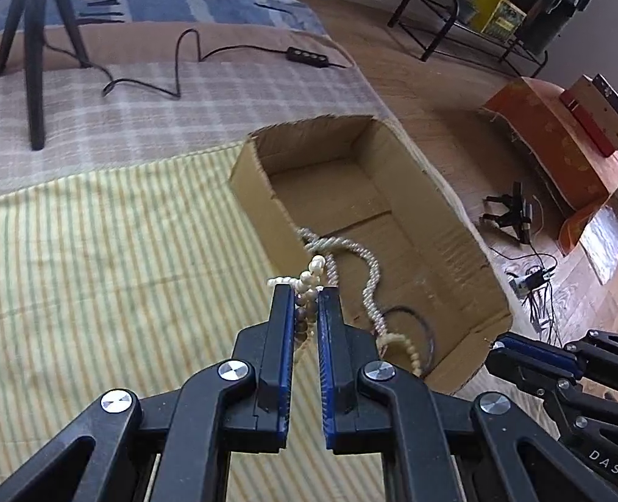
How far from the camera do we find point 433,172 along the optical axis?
0.477 meters

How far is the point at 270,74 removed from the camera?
453 mm

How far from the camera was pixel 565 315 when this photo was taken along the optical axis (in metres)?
1.069

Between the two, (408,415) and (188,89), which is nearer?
(408,415)

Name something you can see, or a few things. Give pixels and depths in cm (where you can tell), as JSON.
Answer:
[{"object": "small pearl bracelet", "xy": [311, 278]}, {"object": "black tripod", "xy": [37, 19], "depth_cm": 20.5}, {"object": "box", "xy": [461, 244], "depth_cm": 35.7}, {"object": "yellow striped cloth", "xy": [58, 281], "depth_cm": 22.6}]

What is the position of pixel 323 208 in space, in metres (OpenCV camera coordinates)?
(0.014, -0.041, 0.360)

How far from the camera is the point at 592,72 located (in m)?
2.155

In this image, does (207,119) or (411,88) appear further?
(411,88)

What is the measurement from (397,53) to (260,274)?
1595mm

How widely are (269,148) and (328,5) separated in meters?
1.632

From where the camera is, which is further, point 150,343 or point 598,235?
point 598,235

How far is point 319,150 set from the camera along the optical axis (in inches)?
14.74

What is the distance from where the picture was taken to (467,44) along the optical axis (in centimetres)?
217.0

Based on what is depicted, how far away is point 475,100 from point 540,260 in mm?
949

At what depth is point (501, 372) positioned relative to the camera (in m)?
0.184

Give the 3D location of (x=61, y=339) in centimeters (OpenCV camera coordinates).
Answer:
(-16.6, 6.6, 21.1)

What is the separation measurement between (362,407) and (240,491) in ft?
0.649

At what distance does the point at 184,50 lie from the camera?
41.1cm
